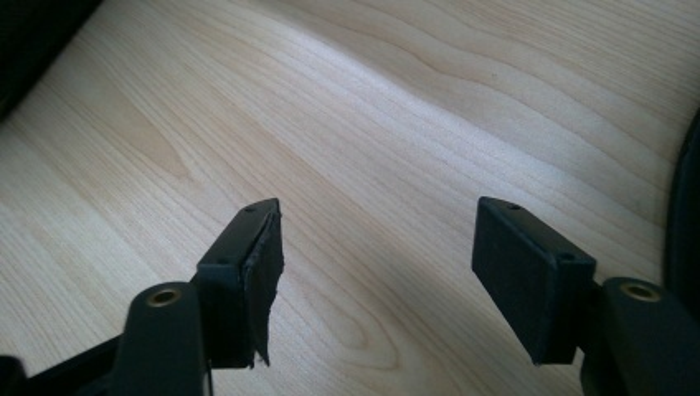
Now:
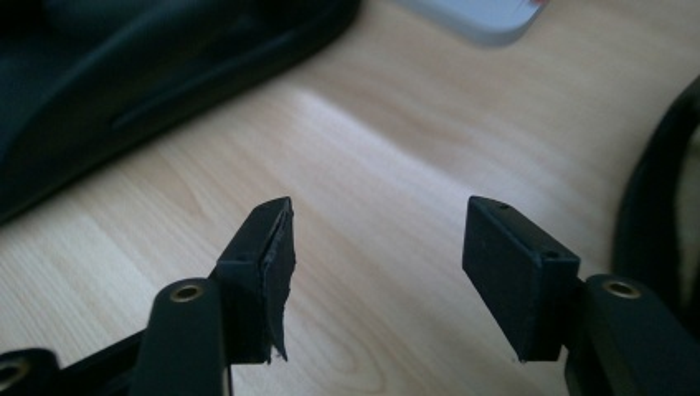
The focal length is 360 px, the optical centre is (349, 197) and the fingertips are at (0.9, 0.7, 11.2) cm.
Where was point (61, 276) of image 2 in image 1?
[44, 249]
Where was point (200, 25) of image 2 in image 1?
out of view
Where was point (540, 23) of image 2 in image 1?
out of view
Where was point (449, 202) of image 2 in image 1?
[470, 153]
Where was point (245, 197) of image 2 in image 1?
[236, 156]
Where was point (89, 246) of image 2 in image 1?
[70, 215]
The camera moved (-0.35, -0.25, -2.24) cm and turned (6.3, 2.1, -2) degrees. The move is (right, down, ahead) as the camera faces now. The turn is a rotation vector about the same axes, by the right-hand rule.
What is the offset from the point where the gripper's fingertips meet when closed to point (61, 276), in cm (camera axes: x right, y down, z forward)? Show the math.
Same point in image 1: (44, 249)
Lens distortion: small
With the camera's turn undone = (44, 249) rotated by (-6.3, -2.1, 2) degrees = (11, 281)
Shift in x = 11 - 61 = -50 px
Pixels from centre = 11 - 349 = -338 px
Depth = (focal length * move right - pixels from centre * move ahead) / shift = (360 * (-0.35) - (-338) * (-2.24)) / (-50) = (-126 - 757.12) / (-50) = -883.12 / (-50) = 17.7 cm
Right of the camera = (x - centre x) * depth / focal length = (61 - 349) * 17.7 / 360 = -14.2 cm
Down from the camera = (y - centre y) * depth / focal length = (276 - 197) * 17.7 / 360 = 3.9 cm
From the fingertips = (right, down, depth) - fingertips = (-14.2, 3.9, 17.7) - (0.9, 0.7, 11.2) = (-15.1, 3.2, 6.5) cm
Between the fingers? no
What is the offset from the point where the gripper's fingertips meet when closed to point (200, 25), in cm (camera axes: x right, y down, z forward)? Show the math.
Same point in image 1: out of view, so can't triangulate
Depth ≈ 17.5 cm
Right of the camera ≈ -7.3 cm
Down from the camera ≈ -8.5 cm
From the fingertips = (right, down, depth) - fingertips = (-7.3, -8.5, 17.5) - (0.9, 0.7, 11.2) = (-8.2, -9.2, 6.3) cm
Between the fingers? no
